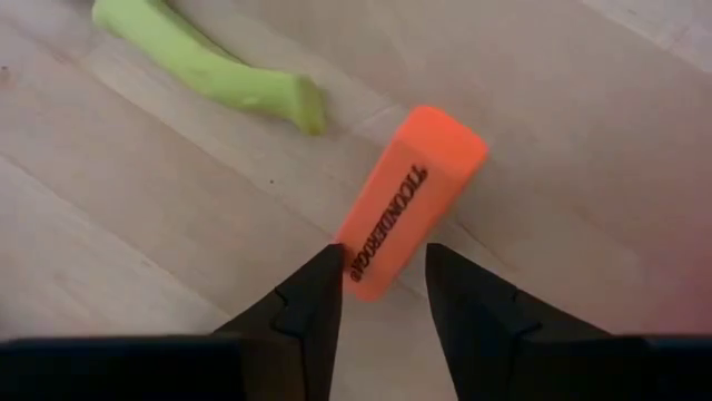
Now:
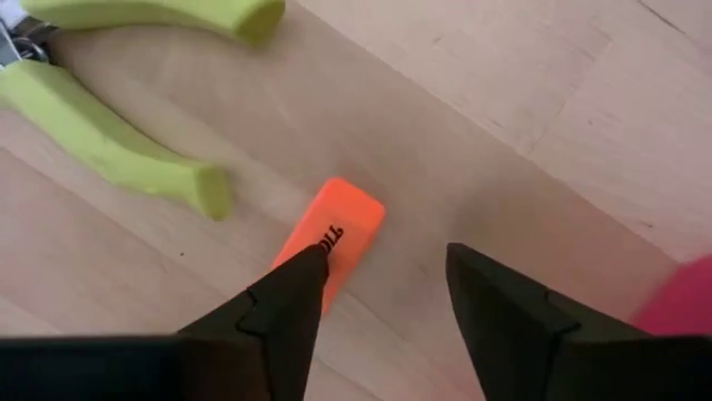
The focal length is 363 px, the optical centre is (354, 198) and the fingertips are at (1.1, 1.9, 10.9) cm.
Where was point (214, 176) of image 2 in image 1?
[311, 85]
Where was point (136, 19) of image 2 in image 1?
out of view
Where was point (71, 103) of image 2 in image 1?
[168, 17]
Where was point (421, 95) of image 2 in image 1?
out of view
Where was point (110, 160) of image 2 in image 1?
[206, 70]
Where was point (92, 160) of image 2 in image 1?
[188, 72]
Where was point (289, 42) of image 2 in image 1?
out of view
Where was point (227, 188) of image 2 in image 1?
[322, 101]
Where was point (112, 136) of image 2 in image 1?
[208, 48]
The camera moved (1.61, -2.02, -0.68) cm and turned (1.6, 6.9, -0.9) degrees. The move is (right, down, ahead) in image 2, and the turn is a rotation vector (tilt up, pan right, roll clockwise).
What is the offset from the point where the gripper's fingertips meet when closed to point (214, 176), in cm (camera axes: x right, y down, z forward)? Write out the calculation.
In image 1: (311, 85)
Lens distortion: small
Corrected for the turn = (311, 85) rotated by (-1.6, -6.9, 0.9) degrees = (268, 93)
Shift in y = 93 − 176 = -83 px
Pixels from centre = 93 − 198 = -105 px
Depth = (focal length × move down − pixels from centre × move ahead) ÷ shift = (363 × (-2.02) − (-105) × (-0.68)) ÷ (-83) = (-733.26 − 71.4) ÷ (-83) = -804.66 ÷ (-83) = 9.7 cm
Right of the camera = (x − centre x) × depth ÷ focal length = (214 − 354) × 9.7 ÷ 363 = -3.7 cm
Down from the camera = (y − centre y) × depth ÷ focal length = (176 − 198) × 9.7 ÷ 363 = -0.6 cm
From the fingertips = (right, down, depth) − fingertips = (-3.7, -0.6, 9.7) − (1.1, 1.9, 10.9) = (-4.8, -2.5, -1.2) cm
Would closing now pinch that exact spot? no
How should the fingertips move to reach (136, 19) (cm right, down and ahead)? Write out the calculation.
In image 1: out of view, so can't triangulate
Depth ≈ 9.8 cm
Right of the camera = (x − centre x) × depth ÷ focal length = (136 − 354) × 9.8 ÷ 363 = -5.9 cm
Down from the camera = (y − centre y) × depth ÷ focal length = (19 − 198) × 9.8 ÷ 363 = -4.8 cm
From the fingertips = (right, down, depth) − fingertips = (-5.9, -4.8, 9.8) − (1.1, 1.9, 10.9) = (-7.0, -6.7, -1.1) cm
Would closing now pinch that exact spot? no
